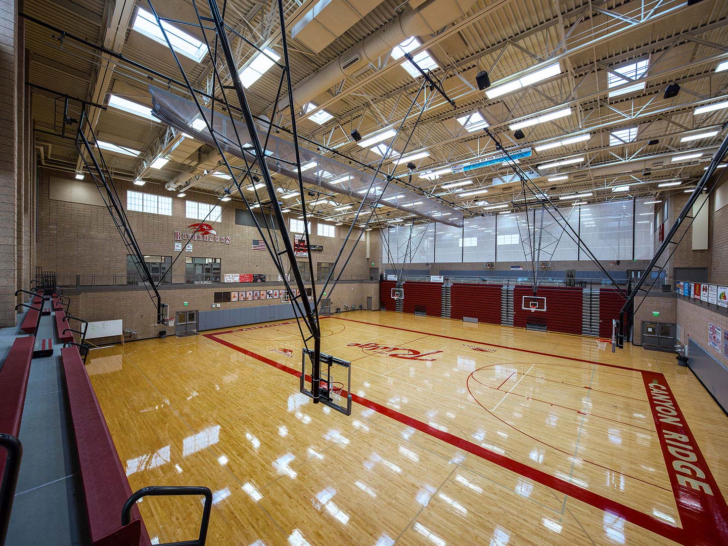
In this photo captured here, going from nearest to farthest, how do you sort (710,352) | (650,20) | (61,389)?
(61,389) < (650,20) < (710,352)

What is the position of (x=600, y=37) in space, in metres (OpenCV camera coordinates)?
(4.60, -4.58, 5.73)

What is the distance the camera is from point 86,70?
7781mm

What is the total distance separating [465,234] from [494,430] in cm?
1929

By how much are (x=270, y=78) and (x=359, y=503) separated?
965 centimetres

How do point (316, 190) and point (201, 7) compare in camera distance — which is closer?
point (201, 7)

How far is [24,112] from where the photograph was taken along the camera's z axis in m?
6.78

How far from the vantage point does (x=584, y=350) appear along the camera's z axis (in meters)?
14.1

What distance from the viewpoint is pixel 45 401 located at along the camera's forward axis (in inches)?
114

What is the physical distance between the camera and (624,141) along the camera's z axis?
10.5 metres

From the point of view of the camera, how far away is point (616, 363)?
39.4ft

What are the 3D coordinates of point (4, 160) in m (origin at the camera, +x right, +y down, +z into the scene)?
(-5.55, -1.75, 4.55)

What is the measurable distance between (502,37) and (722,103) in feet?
21.1

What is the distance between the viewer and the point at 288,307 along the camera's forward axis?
2211 centimetres

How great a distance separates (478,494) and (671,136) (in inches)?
499

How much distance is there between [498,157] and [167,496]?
13295 mm

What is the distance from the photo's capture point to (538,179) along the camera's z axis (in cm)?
1452

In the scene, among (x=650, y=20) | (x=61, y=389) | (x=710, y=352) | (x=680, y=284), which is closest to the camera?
(x=61, y=389)

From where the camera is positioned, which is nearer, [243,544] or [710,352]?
[243,544]

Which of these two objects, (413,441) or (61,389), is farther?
(413,441)

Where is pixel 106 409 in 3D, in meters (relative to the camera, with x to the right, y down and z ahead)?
(-6.58, 3.49, 7.53)

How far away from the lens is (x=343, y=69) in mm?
6590

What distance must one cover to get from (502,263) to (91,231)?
84.0ft
